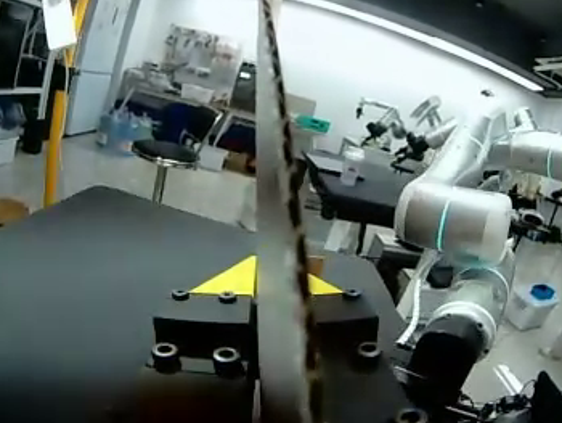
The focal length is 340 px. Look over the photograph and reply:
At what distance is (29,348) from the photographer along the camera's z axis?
26.6 centimetres

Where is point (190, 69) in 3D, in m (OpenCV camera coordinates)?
(-1.320, -2.007, 4.462)

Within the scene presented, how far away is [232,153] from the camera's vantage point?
13.752 ft

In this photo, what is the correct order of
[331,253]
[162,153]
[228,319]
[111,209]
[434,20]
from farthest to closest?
[434,20] → [162,153] → [331,253] → [111,209] → [228,319]

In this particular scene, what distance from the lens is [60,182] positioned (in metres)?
2.293

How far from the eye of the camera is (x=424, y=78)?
448.7cm

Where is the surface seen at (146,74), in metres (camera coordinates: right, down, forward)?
(-1.871, -1.829, 4.154)

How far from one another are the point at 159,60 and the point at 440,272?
4.573 metres

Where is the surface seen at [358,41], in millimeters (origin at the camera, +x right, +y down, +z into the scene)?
(1158, -2403, 4349)

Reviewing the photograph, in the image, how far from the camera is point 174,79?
441.0 centimetres

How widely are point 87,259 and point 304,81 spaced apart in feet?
14.781

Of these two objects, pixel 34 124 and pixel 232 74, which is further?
pixel 232 74

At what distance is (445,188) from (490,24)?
17.853 feet

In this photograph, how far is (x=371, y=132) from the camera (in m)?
2.118

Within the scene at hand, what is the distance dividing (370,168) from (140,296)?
1.963 meters

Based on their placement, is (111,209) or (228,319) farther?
(111,209)

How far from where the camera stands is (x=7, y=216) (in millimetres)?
1573

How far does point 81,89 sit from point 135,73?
98.1 centimetres

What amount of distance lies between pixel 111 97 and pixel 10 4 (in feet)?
7.188

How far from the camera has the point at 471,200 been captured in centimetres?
42.2

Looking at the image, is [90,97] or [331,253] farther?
[90,97]

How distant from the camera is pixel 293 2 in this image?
4220 mm

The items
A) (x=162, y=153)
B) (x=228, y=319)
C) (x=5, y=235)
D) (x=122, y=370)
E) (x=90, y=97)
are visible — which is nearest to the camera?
(x=228, y=319)
